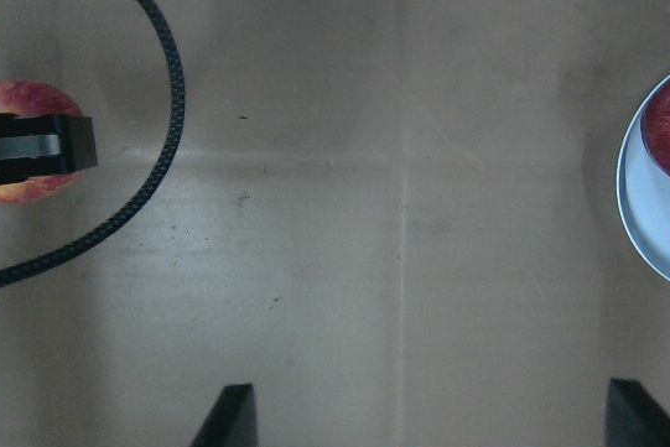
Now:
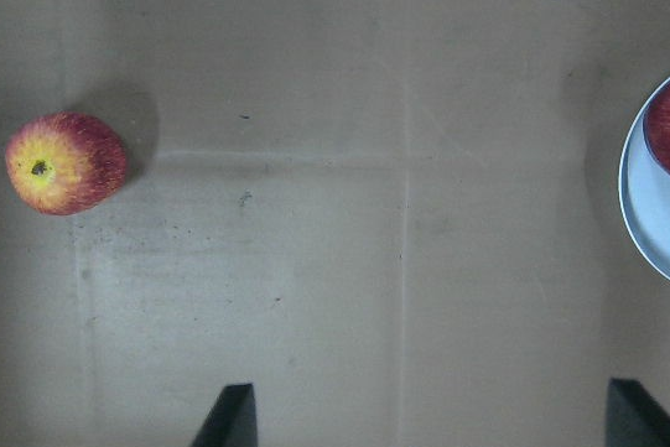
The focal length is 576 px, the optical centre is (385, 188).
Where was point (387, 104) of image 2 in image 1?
[385, 104]
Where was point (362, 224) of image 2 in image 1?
[360, 224]
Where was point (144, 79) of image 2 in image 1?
[142, 80]
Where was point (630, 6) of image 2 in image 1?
[628, 6]
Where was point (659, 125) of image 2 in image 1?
[657, 125]
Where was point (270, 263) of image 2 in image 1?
[268, 263]
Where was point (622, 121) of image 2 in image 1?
[619, 121]
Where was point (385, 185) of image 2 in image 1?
[383, 185]
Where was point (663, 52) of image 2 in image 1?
[660, 52]
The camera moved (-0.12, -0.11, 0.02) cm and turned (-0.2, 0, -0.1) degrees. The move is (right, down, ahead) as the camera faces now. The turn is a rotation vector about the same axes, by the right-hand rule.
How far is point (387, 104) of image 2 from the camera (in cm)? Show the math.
Match in image 1: (385, 104)
Lens distortion: small
Corrected for the turn = (385, 104) rotated by (0.2, 0, 0.1) degrees = (385, 102)
Shift in x = 385 - 387 = -2 px, too small to triangulate
Estimated depth ≈ 42.2 cm
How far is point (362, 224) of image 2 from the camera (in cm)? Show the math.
Match in image 1: (360, 224)
Lens distortion: small
Corrected for the turn = (360, 224) rotated by (0.2, 0, 0.1) degrees = (360, 222)
Shift in x = 360 - 362 = -2 px, too small to triangulate
Estimated depth ≈ 43.4 cm
